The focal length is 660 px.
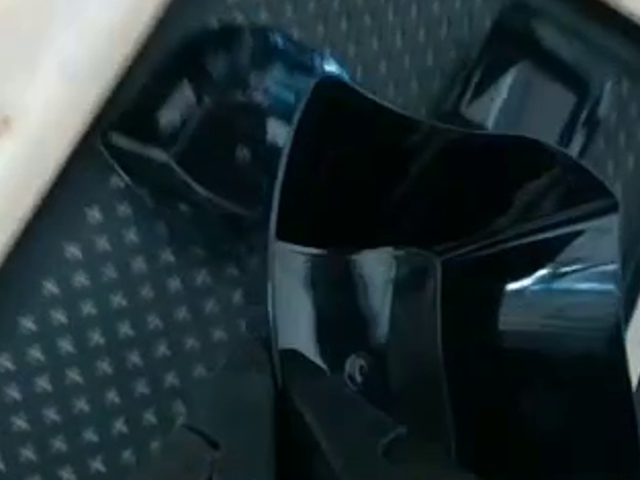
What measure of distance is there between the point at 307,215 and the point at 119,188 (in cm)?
13.4

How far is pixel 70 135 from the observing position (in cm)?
25.0

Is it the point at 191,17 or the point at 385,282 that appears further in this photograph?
the point at 191,17

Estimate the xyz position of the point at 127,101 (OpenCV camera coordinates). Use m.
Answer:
(-0.077, -0.055, 0.256)

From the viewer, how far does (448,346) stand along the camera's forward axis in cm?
14.9

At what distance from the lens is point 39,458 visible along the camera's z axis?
0.223 metres

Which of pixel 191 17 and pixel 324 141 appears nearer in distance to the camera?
pixel 324 141

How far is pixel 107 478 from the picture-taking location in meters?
0.230

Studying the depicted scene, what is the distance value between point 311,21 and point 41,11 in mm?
113

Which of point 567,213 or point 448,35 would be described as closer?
point 567,213

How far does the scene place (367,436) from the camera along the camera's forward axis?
0.075 m

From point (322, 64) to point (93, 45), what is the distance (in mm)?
93

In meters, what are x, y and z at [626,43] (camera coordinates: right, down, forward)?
(0.142, -0.092, 0.338)

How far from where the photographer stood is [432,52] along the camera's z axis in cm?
30.6

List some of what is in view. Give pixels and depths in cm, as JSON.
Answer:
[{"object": "angular mini plate", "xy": [456, 274], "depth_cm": 15.3}]

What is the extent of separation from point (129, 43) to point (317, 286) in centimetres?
17.0

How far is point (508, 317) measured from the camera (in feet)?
0.487

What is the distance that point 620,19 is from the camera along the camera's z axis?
340 mm
